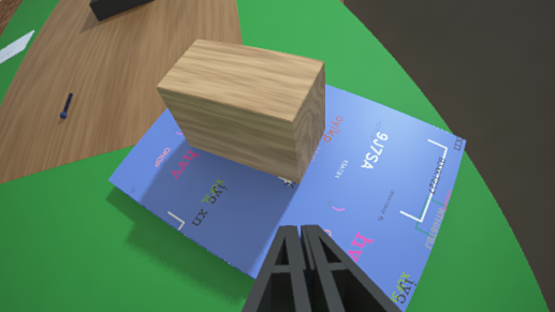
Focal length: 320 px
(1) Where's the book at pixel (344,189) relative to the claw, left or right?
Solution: Going by the photo, right.
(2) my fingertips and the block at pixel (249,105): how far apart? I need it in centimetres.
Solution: Distance is 6.6 cm.
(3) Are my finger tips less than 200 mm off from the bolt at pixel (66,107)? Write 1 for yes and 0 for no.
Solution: 0
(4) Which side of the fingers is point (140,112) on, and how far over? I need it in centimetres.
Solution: Approximately 10.5 cm to the left.
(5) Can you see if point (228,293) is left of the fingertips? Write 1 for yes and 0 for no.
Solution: 1
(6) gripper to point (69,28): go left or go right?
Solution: That's left.
